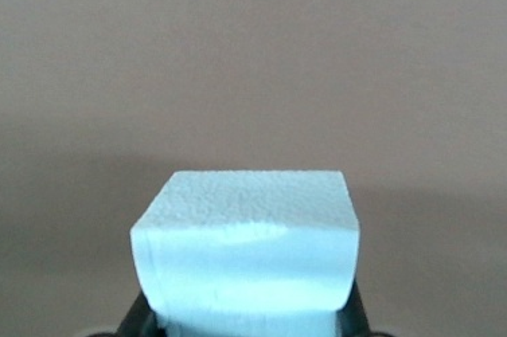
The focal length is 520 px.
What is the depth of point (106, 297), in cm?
32.8
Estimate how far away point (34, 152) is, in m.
0.31
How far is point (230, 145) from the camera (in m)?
0.31
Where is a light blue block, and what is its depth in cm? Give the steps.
Location: (246, 255)
Edge pixels: (153, 308), (339, 308)
Apparent span = 339 - 153 = 186 px
True span ≈ 4.8 cm
Depth = focal length * true span / apparent span = 520 * 4.8 / 186 = 13.4 cm
